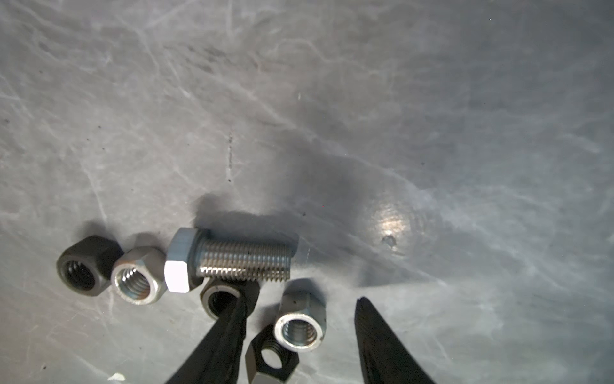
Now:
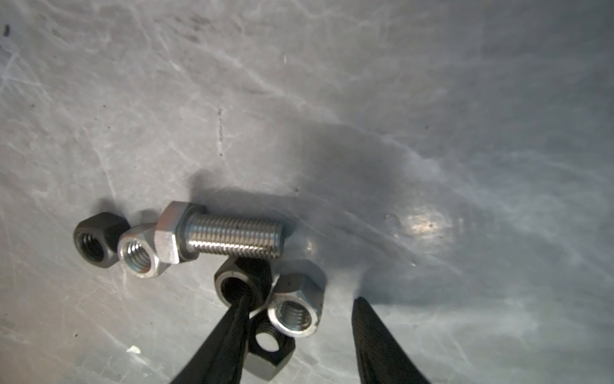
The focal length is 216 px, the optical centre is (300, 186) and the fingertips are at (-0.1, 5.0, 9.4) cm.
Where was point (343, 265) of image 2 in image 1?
[344, 282]
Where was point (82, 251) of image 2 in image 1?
[67, 279]
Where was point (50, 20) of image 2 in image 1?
[38, 33]
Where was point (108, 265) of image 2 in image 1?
[98, 293]
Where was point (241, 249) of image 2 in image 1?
[253, 273]
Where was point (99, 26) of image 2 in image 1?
[99, 45]
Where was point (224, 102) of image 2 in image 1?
[236, 131]
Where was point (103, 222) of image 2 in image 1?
[95, 249]
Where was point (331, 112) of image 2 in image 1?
[340, 146]
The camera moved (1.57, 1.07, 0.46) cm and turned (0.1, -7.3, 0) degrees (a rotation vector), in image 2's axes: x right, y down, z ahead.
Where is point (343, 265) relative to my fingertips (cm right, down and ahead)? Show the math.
Same point in image 1: (344, 282)
Lens distortion: small
With the camera's turn undone = (344, 282) rotated by (-0.1, 7.3, 0) degrees = (374, 286)
Parallax in x = 374 - 343 = 31 px
Pixels from centre = 374 - 300 = 74 px
Depth = (focal length · move right - pixels from centre · move ahead) / parallax = (216 · 1.57 - 74 · 0.46) / 31 = (339.12 - 34.04) / 31 = 305.08 / 31 = 9.8 cm
Right of the camera ≈ 2.0 cm
Down from the camera ≈ 3.4 cm
Offset = (right, down, depth) - fingertips = (2.0, 3.4, 9.8) - (-0.1, 5.0, 9.4) = (2.1, -1.6, 0.4) cm
Between the fingers? maybe
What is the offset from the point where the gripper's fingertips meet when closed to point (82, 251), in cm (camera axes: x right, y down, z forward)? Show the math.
Same point in image 1: (67, 279)
Lens distortion: small
With the camera's turn undone = (67, 279) rotated by (-0.1, 7.3, 0) degrees = (119, 269)
Parallax in x = 119 - 82 = 37 px
Pixels from centre = 119 - 300 = -181 px
Depth = (focal length · move right - pixels from centre · move ahead) / parallax = (216 · 1.57 - (-181) · 0.46) / 37 = (339.12 - (-83.26)) / 37 = 422.38 / 37 = 11.4 cm
Right of the camera ≈ -11.6 cm
Down from the camera ≈ 3.2 cm
Offset = (right, down, depth) - fingertips = (-11.6, 3.2, 11.4) - (-0.1, 5.0, 9.4) = (-11.5, -1.8, 2.0) cm
Between the fingers? no
